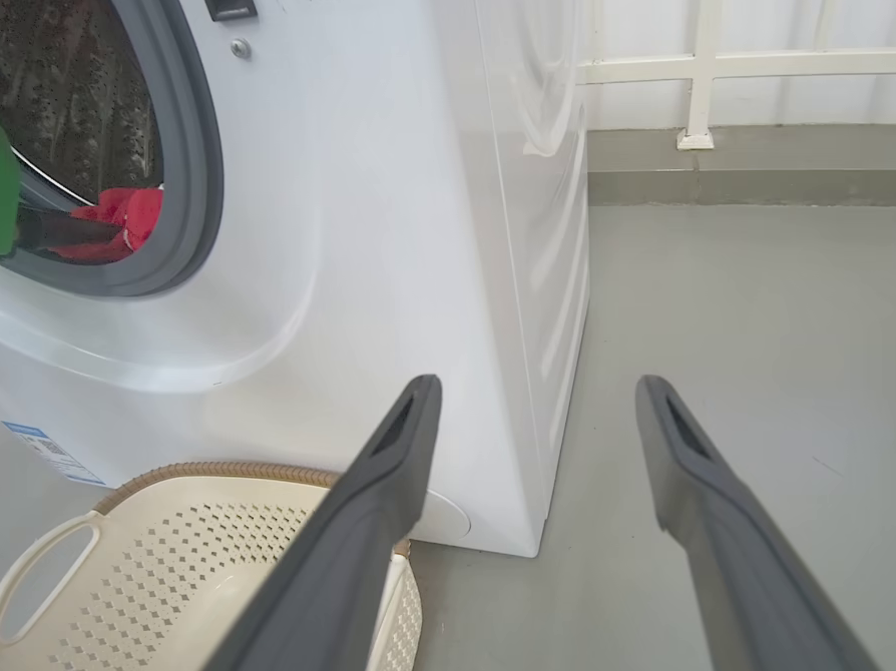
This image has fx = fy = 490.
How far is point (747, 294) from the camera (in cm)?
76.3
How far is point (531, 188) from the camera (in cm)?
33.8
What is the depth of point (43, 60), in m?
0.493
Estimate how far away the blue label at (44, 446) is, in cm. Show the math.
Real size ≈ 10.9 cm
Endpoints: (14, 422), (90, 484)
Size in pixels = √((90 − 14)² + (484 − 422)²) = 98 px
Distance from the camera = focal length × real size / size in pixels = 490 × 10.9 / 98 = 54.5 cm
